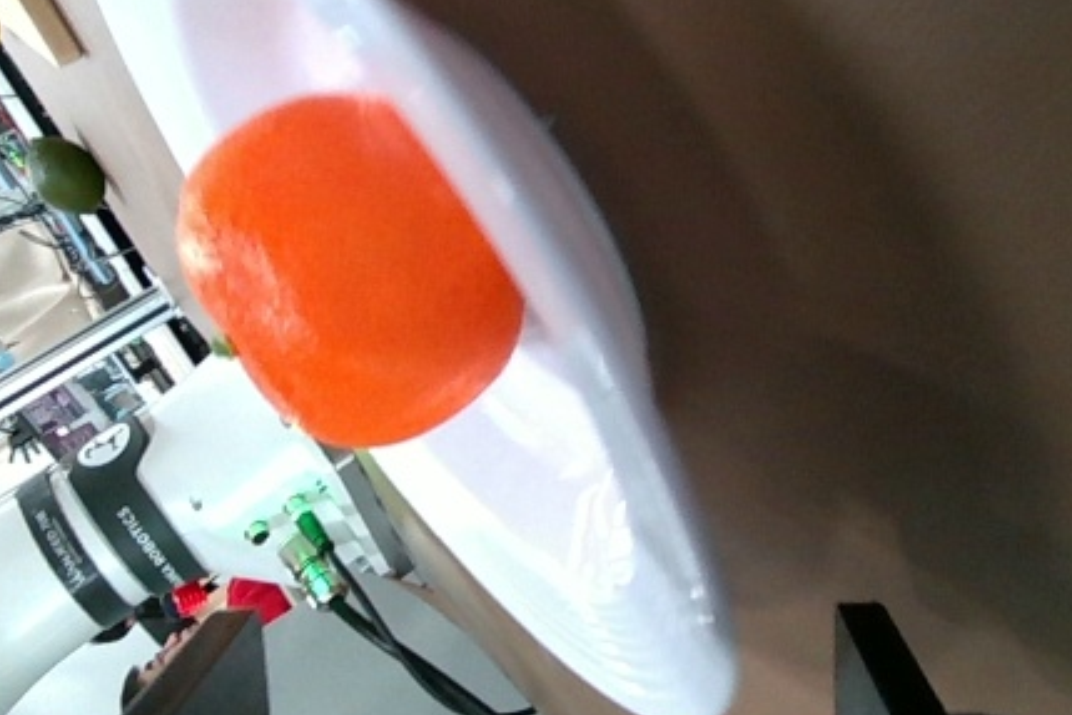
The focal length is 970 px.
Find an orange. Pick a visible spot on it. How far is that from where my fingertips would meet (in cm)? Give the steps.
Where the fingertips would meet: pixel (553, 619), depth ~ 16.4 cm
Orange: pixel (345, 272), depth ~ 15.7 cm
Ahead = object depth - fingertip depth = 15.7 - 16.4 = -0.7 cm
Right of the fingertips ~ -3.3 cm
Down from the fingertips ~ -5.9 cm
Distance = sqrt(ahead**2 + right**2 + down**2) = sqrt((-0.7)**2 + (-3.3)**2 + (-5.9)**2) = 6.8 cm
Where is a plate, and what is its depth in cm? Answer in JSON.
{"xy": [552, 479], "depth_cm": 22.7}
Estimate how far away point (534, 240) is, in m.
0.115
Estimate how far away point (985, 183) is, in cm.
10.7
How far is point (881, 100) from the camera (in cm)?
11.2
